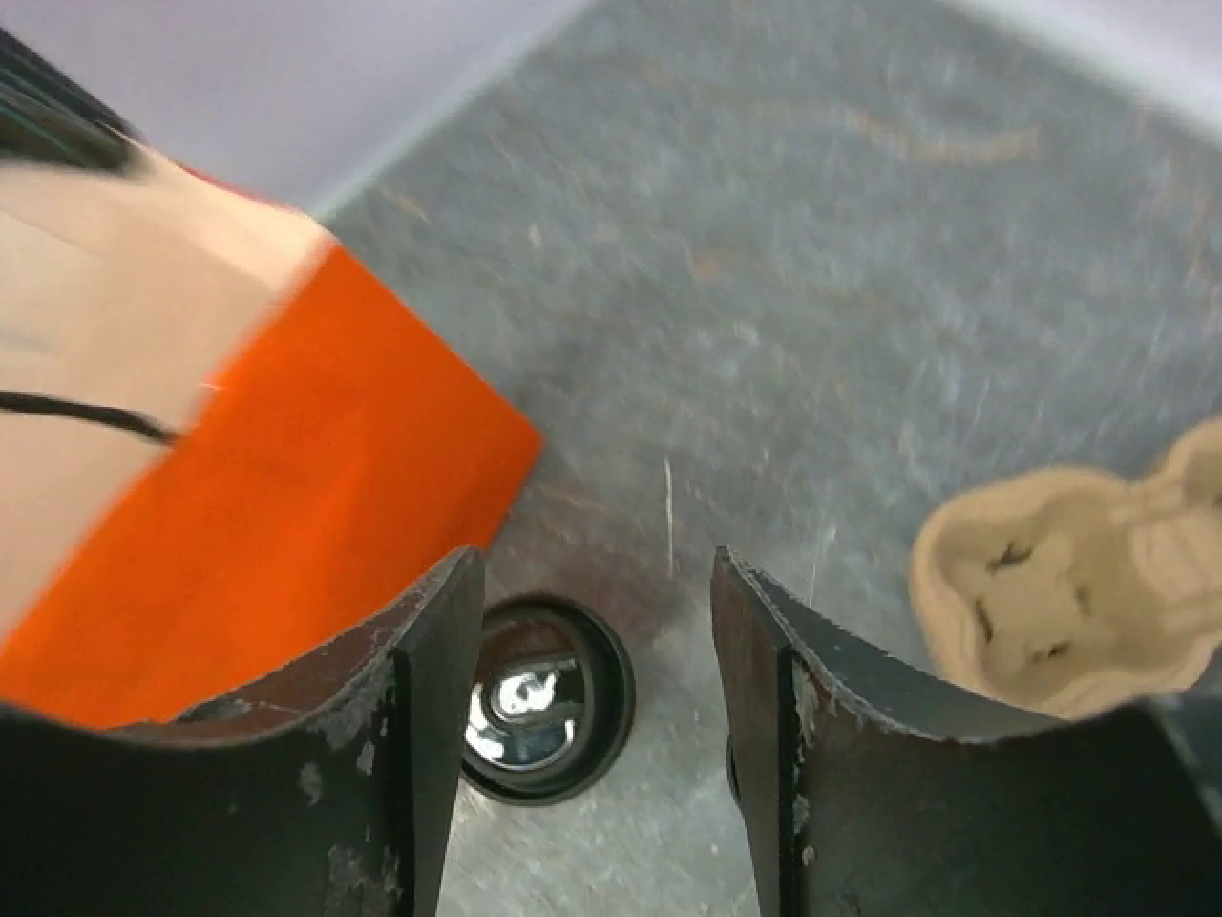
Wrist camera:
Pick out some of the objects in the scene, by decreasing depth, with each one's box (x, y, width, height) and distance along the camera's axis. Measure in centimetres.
1. beige molded pulp tray: [909, 418, 313, 300], 34.8 cm
2. black round container: [462, 594, 174, 212], 30.3 cm
3. orange cardboard box: [0, 145, 540, 583], 22.5 cm

